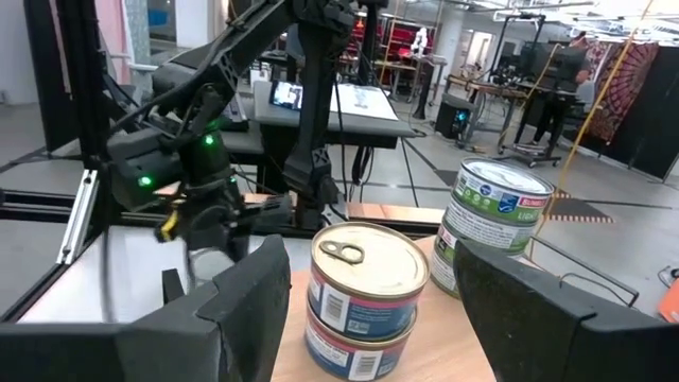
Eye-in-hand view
Would the tool's pointing direction hit within 5 cm of the blue-and-red-labelled tin at <368, 261>?
(A) No
(B) Yes
Answer: A
For the next grasp on the green-labelled tin at <503, 192>, shift left or shift right?
(A) left
(B) right
Answer: B
How far ahead of your fingertips is the blue-and-red-labelled tin at <368, 261>, counting only the way the gripper faces?
(A) 20.8 cm
(B) 11.0 cm
Answer: B
how far forward must the claw go to be level with the green-labelled tin at <503, 192>
(A) 30.4 cm
(B) 11.4 cm
(C) 18.6 cm
Answer: C
